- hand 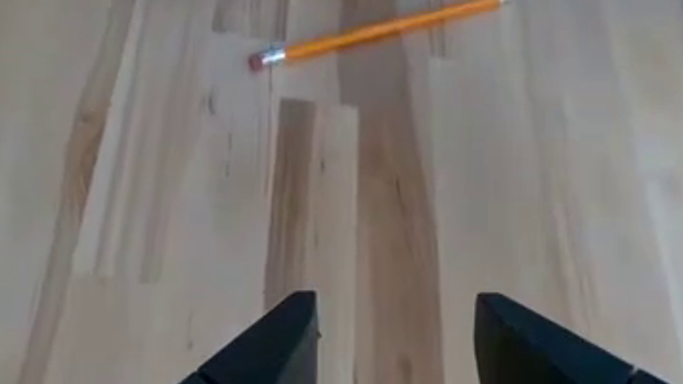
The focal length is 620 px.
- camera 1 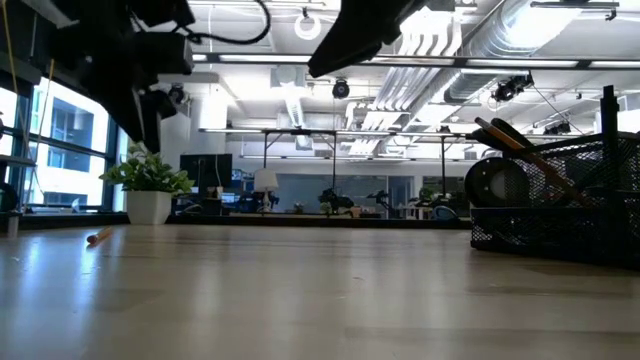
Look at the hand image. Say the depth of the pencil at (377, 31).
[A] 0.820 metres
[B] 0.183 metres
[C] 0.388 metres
C
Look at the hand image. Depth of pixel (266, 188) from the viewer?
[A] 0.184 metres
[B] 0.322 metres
B
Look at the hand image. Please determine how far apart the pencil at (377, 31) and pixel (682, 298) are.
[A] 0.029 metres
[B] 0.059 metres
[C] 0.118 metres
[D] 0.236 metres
D
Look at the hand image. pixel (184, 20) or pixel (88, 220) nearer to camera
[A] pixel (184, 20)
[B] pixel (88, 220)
B
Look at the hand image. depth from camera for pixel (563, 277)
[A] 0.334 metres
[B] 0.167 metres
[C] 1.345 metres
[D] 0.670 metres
A
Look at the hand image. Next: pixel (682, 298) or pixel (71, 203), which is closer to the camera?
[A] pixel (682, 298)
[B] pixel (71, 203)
B
